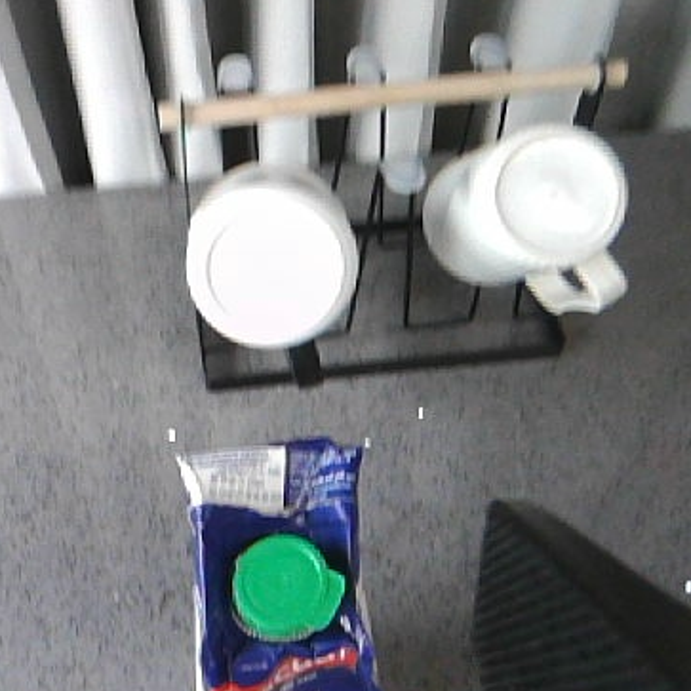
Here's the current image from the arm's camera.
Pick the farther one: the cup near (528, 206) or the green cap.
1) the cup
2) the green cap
1

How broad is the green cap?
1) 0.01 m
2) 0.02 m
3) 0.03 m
3

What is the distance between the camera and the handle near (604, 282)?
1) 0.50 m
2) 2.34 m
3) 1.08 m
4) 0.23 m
1

